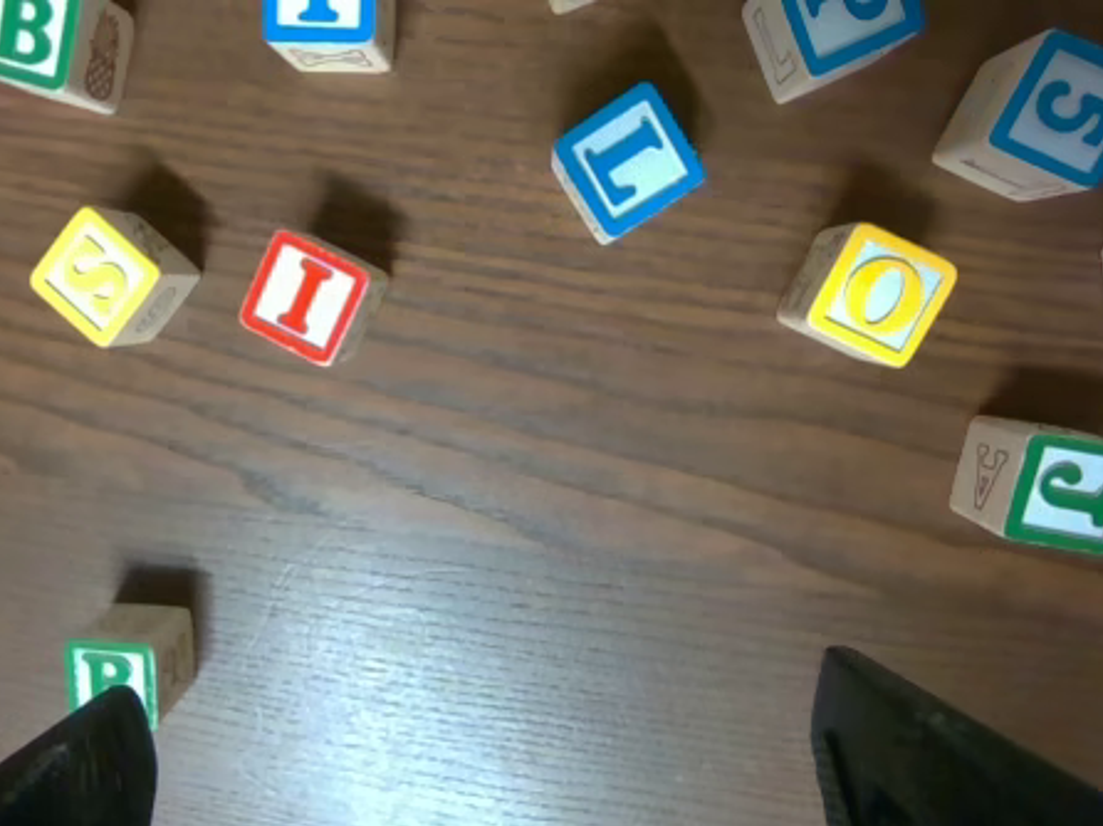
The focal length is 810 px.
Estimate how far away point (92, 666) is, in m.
0.25
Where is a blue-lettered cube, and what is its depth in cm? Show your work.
Position in the image: (626, 164)
Edge pixels: (572, 197), (681, 129)
Size in pixels = √((681 - 572)² + (197 - 129)²) = 128 px
Actual size ≈ 3.3 cm
Depth = focal length × actual size / size in pixels = 810 × 3.3 / 128 = 20.9 cm
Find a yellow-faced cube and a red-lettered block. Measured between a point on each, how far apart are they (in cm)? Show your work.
Yellow-faced cube: at (874, 283), depth ≈ 20.9 cm
Red-lettered block: at (312, 300), depth ≈ 22.5 cm
Difference across the image ≈ 15.0 cm
Depth difference = 22.5 - 20.9 = 1.6 cm
Distance = √(difference across the image² + depth difference²) = √(15.0² + 1.6²) = 15.1 cm
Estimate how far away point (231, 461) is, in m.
0.27
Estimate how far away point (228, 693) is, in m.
0.28
